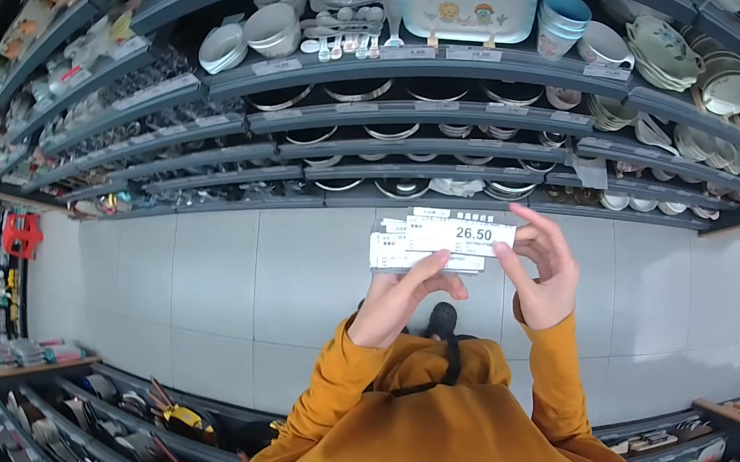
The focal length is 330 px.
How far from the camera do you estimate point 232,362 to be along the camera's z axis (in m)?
1.548

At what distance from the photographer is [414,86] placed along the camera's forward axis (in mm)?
756

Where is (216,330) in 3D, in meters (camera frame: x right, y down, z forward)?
(-0.851, 0.528, 1.637)

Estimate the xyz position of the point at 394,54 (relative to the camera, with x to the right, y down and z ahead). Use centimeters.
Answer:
(4.3, -32.5, 54.9)

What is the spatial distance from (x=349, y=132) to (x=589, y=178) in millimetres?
828

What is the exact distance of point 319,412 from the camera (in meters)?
0.344

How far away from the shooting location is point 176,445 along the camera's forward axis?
106.8cm

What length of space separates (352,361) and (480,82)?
0.684 meters

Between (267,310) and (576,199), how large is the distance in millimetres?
1552

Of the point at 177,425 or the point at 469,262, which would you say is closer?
the point at 469,262

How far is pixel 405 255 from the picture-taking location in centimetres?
29.6

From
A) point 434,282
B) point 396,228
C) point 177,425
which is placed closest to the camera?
point 396,228

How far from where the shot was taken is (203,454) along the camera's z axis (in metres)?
1.082

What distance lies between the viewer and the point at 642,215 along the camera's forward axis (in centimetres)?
119.3

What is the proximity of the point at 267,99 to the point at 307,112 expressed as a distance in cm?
12.1

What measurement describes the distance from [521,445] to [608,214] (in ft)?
4.645

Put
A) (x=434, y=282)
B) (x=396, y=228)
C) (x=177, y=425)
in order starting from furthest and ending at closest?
(x=177, y=425) > (x=434, y=282) > (x=396, y=228)

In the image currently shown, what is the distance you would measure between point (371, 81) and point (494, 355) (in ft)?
2.133

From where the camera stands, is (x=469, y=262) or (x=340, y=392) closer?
(x=469, y=262)

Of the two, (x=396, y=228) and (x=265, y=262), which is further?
(x=265, y=262)

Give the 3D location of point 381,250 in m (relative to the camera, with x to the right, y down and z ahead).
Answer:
(0.010, 0.017, 0.293)

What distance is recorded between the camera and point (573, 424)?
0.298m

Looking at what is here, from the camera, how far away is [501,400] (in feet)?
1.098
